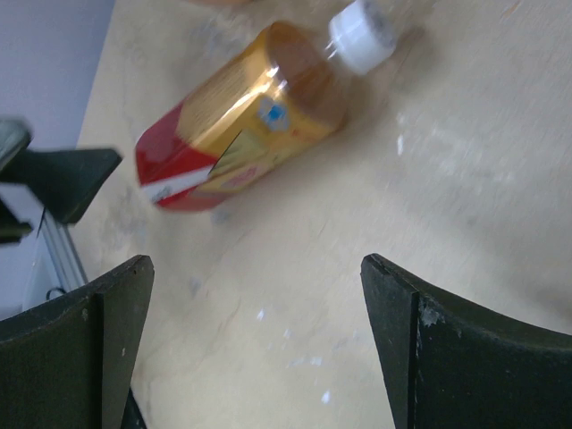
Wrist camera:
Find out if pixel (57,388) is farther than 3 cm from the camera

yes

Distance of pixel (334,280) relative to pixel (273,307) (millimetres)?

I'd say 57 mm.

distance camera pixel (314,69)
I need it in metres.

Looks like 0.198 m.

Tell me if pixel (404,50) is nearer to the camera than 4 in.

no

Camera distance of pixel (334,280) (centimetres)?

Pixel (334,280) sits about 23.5 cm away.

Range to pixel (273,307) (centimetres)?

I'd estimate 27.0 cm.

